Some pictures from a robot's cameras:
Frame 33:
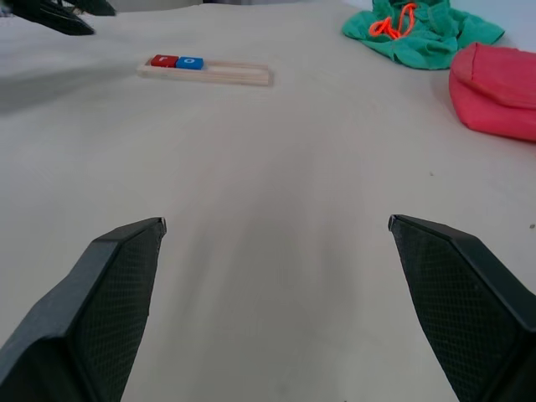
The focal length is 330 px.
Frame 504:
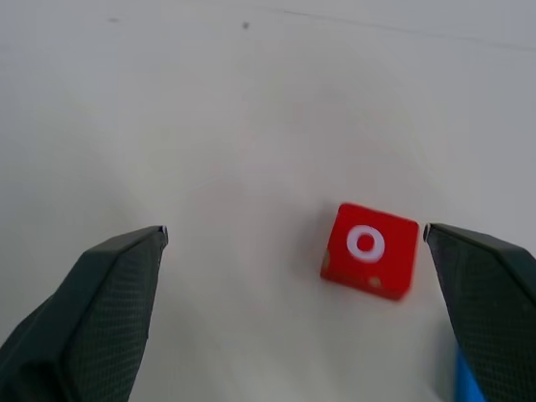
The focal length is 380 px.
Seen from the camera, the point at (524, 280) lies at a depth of 2.5in.
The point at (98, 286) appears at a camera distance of 2.6in.
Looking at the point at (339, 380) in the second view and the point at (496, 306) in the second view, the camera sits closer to the point at (496, 306) in the second view.
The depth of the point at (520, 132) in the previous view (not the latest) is 14.1in.
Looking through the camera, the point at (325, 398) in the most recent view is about 5.0in away.
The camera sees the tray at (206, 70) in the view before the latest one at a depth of 18.0in.
